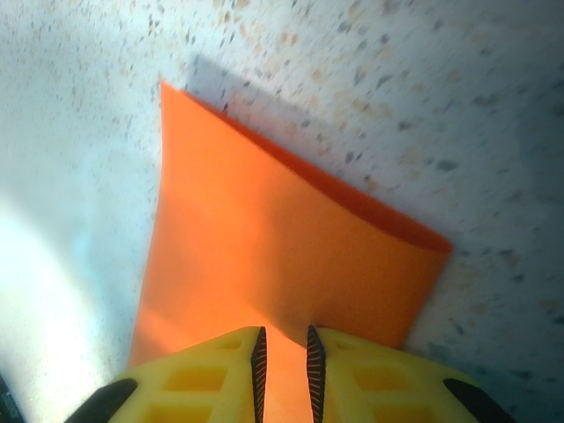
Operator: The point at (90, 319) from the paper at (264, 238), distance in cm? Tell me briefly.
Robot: Roughly 16.3 cm.
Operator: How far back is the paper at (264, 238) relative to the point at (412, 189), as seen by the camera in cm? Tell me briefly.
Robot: Something like 2.4 cm.
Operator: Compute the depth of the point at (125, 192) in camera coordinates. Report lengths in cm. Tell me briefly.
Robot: The point at (125, 192) sits about 15.1 cm away.
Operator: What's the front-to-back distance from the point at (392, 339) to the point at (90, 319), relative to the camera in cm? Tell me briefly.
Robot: 12.5 cm more distance.
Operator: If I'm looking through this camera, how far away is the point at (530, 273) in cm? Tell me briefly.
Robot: 6.1 cm, roughly.
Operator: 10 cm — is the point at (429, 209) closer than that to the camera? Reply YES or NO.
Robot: YES
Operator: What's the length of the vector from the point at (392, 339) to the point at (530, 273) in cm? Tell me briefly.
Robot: Roughly 3.1 cm.
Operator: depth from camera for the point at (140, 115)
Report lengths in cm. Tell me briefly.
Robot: Estimated at 13.4 cm.
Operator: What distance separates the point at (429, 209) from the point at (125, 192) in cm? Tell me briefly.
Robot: ~12.8 cm
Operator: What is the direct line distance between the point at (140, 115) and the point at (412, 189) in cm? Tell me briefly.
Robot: My estimate is 10.8 cm.
